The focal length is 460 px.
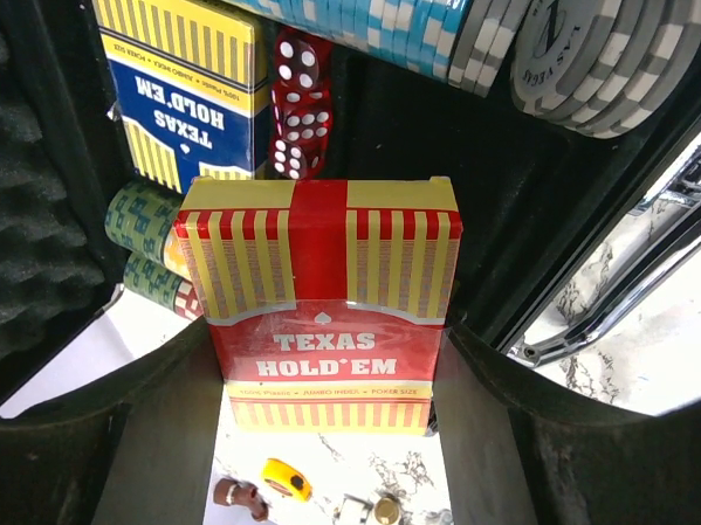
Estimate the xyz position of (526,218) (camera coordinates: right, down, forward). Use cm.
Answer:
(5.5, -1.4, 14.3)

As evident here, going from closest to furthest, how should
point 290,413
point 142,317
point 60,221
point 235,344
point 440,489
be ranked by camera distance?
point 235,344 < point 290,413 < point 60,221 < point 440,489 < point 142,317

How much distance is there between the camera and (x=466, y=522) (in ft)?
0.350

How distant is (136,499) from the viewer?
3.18 inches

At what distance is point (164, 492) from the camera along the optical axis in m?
0.093

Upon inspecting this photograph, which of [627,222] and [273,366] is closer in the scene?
[273,366]

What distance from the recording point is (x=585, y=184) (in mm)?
118

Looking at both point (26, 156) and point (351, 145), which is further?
point (26, 156)

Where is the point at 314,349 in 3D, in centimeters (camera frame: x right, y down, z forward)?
(-1.0, 2.4, 12.8)

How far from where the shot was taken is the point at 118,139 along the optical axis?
0.205m

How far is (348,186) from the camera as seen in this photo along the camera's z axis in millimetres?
113

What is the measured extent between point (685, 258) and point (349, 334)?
121 millimetres

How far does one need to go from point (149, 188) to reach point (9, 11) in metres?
0.084

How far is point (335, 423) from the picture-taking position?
15.3 centimetres

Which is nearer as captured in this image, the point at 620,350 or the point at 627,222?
the point at 627,222

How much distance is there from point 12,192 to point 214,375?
15.0 cm

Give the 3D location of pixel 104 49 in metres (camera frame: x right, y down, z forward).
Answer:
(-0.093, -0.080, 0.171)

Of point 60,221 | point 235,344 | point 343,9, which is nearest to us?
point 343,9

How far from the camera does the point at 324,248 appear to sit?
10.6 cm

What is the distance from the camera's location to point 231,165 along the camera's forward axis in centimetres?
18.5

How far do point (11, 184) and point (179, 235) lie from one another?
0.149 meters

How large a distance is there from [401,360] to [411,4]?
9.0 centimetres

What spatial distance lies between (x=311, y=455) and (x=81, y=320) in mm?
291
